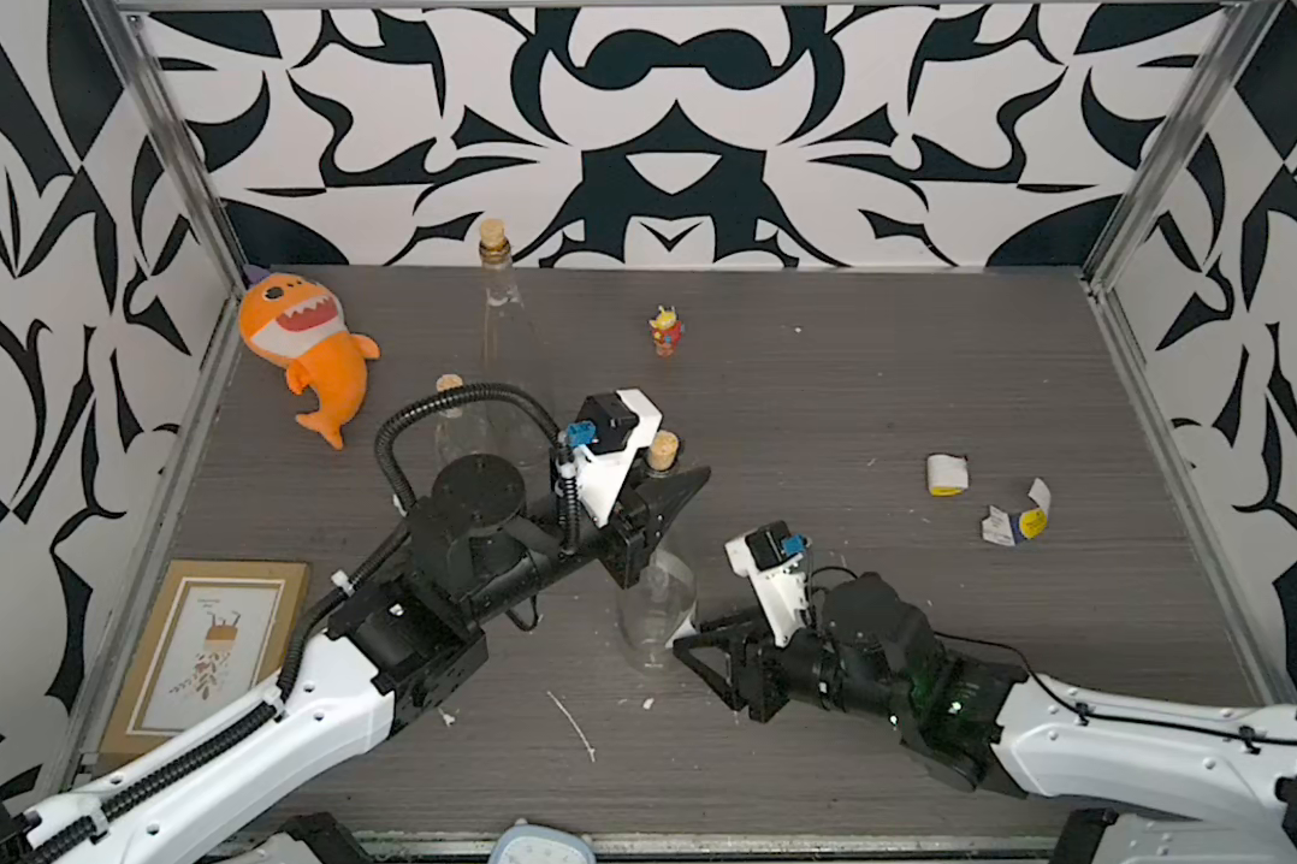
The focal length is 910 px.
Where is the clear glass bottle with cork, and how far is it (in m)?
(499, 356), 0.906 m
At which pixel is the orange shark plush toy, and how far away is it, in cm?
(325, 361), 106.3 cm
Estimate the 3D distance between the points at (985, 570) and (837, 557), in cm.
15.5
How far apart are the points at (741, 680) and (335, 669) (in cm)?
33.1
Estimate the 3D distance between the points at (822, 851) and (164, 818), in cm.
57.9
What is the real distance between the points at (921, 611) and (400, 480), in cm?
36.2
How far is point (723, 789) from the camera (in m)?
0.824
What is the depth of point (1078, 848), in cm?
67.1
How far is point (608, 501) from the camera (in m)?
0.614
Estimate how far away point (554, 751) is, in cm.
85.2
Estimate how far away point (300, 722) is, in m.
0.500
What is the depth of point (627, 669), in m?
0.889
